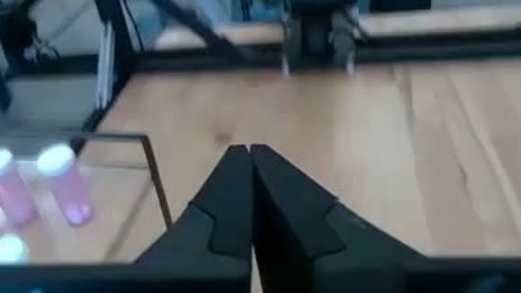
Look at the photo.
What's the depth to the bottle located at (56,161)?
About 33.1 centimeters.

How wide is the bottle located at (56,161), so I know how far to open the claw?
It's about 2.4 centimeters across.

